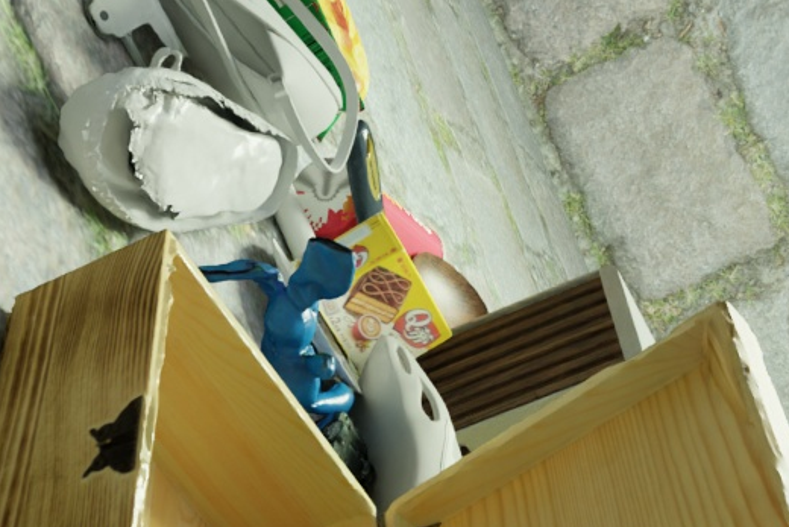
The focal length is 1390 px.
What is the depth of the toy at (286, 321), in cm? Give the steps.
Edge pixels: (208, 265), (327, 426)
Physical size ≈ 13.5 cm
Size in the image = √((327 − 208)² + (426 − 265)²) = 200 px
Depth = focal length × physical size / size in the image = 1390 × 13.5 / 200 = 93.8 cm
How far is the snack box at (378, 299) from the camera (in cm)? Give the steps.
Edge pixels: (350, 227), (422, 355)
Physical size ≈ 11.8 cm
Size in the image = √((422 − 350)² + (355 − 227)²) = 147 px
Depth = focal length × physical size / size in the image = 1390 × 11.8 / 147 = 111.6 cm
